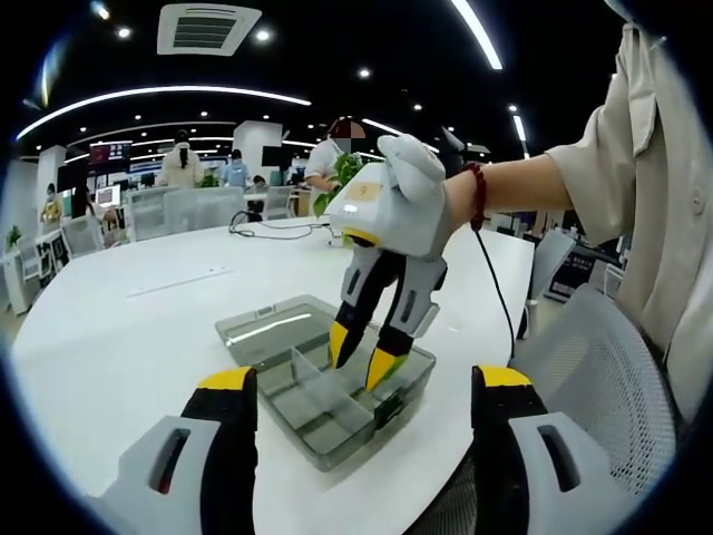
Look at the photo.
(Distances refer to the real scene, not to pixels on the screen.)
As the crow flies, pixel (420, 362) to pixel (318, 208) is 577 mm.
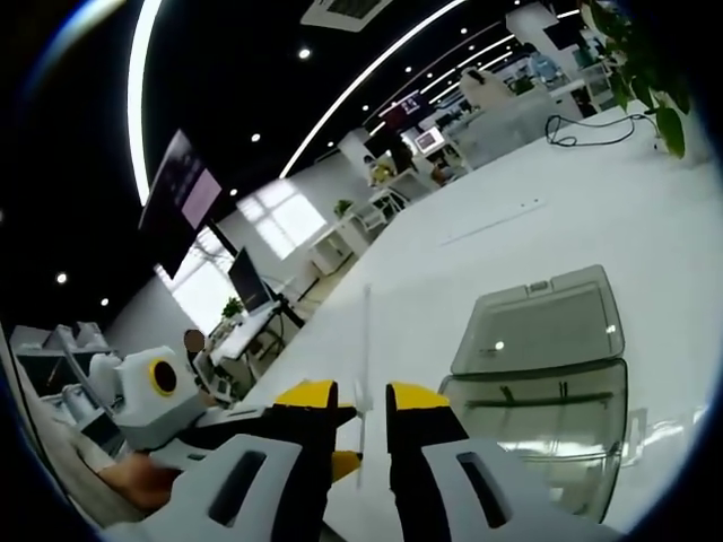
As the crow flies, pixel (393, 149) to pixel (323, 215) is 3635 mm.
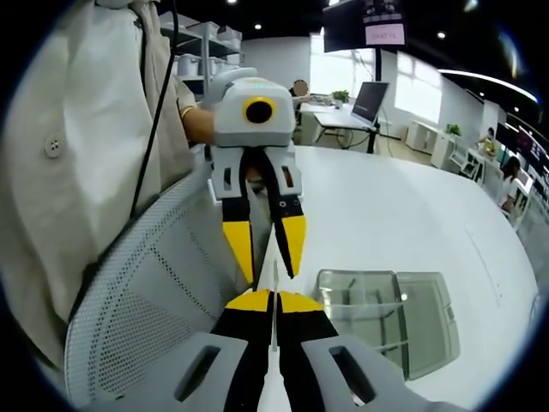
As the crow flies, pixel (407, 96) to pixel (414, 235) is 5042 mm.
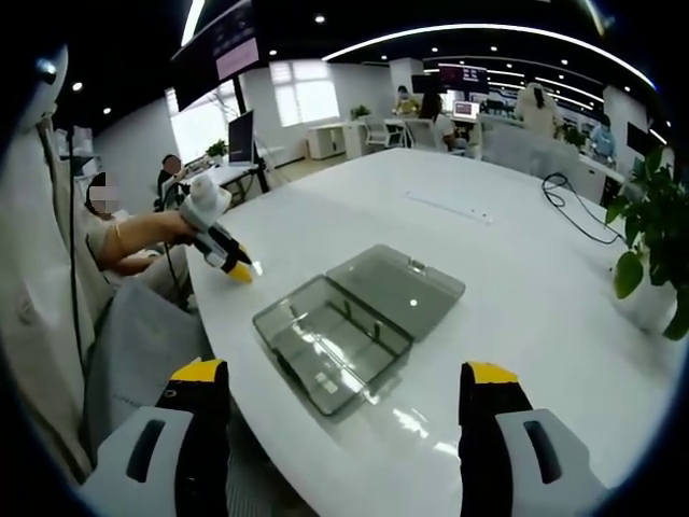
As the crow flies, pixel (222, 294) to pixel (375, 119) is 3648 mm.
